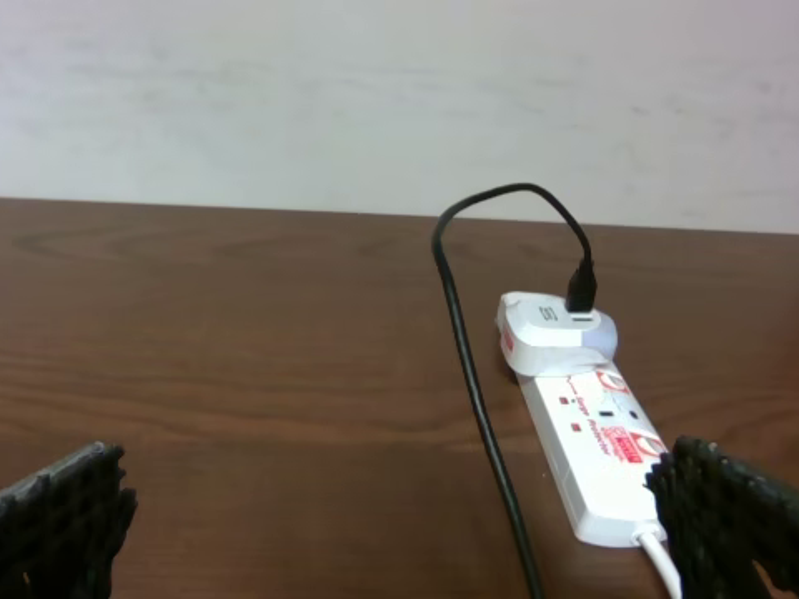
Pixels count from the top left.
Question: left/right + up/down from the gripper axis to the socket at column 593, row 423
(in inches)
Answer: 4.8 inches right, 4.8 inches down.

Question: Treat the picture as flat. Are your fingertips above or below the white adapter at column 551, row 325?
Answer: Below.

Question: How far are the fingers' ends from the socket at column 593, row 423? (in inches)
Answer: 9.8 inches.

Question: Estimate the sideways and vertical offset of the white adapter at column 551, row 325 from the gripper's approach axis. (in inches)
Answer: 4.2 inches right, 3.4 inches down.

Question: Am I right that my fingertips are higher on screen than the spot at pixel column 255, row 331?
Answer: No.

